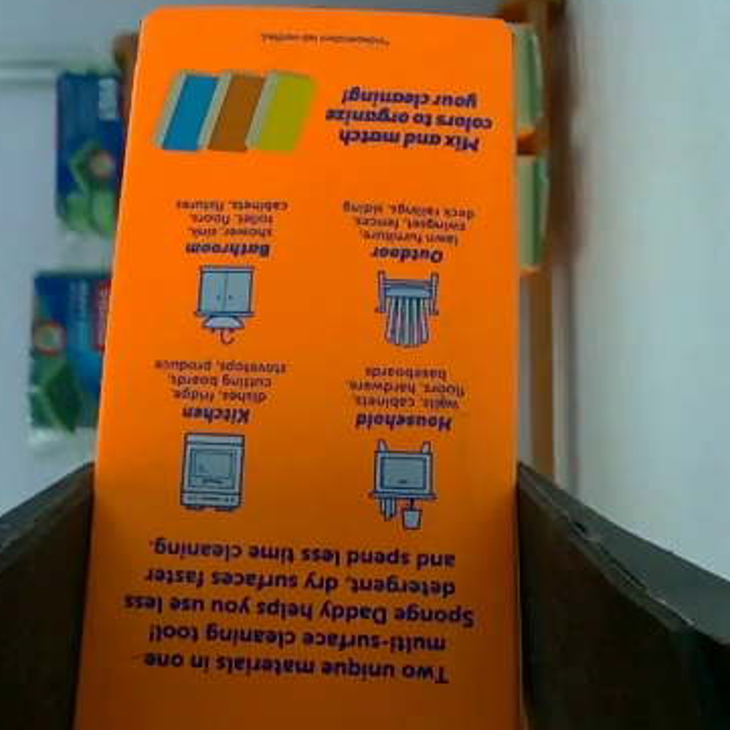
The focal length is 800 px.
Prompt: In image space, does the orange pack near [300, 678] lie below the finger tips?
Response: yes

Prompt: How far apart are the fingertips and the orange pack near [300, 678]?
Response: 4.4 centimeters

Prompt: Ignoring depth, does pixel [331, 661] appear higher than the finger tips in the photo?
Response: no

